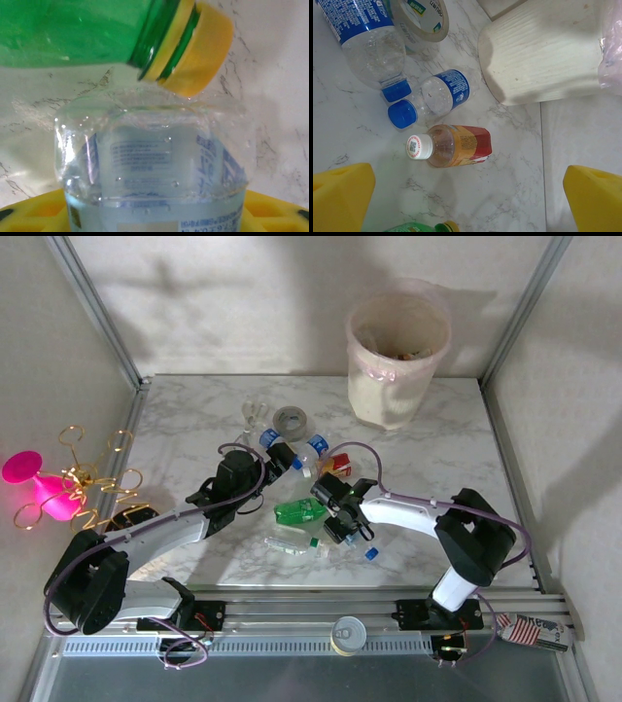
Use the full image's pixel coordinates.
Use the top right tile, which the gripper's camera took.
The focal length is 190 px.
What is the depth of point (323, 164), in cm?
17.3
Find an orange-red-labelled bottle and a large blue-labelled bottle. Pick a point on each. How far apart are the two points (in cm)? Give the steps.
Orange-red-labelled bottle: at (457, 145), depth: about 23.9 cm
Large blue-labelled bottle: at (366, 34), depth: about 17.3 cm
Gap in the image plane: about 13.9 cm
Depth gap = 23.9 - 17.3 = 6.6 cm
Straight-line distance = sqrt(gap in the image plane^2 + depth gap^2) = sqrt(13.9^2 + 6.6^2) = 15.4 cm
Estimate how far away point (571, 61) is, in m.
0.32
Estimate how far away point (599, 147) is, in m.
0.63
